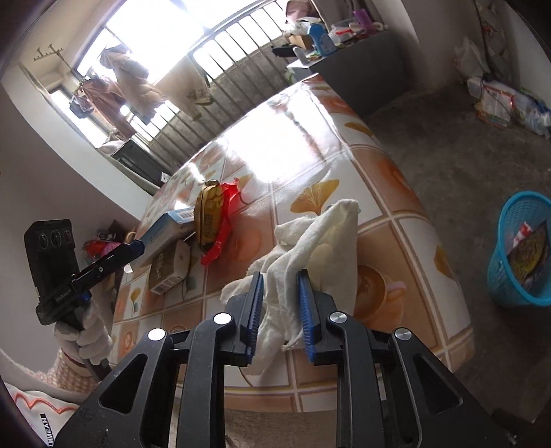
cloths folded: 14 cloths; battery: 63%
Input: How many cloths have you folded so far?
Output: 14 cloths.
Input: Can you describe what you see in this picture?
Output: A black gripper is over a tiled table with a crumpled white cloth and a few small items on it, with laundry hanging by a bright window and a blue basket on the floor.
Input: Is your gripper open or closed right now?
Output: It looks open.
Input: Estimate depth: the table at pixel x=406, y=193. Report lengths in inches. Format: JSON
Output: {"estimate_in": 5.7}
Input: How far into the scene is the box at pixel x=165, y=227, counting from the camera in inches? Format: JSON
Output: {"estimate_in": 9.1}
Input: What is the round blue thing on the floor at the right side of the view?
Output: It is a blue plastic basket with some things inside.
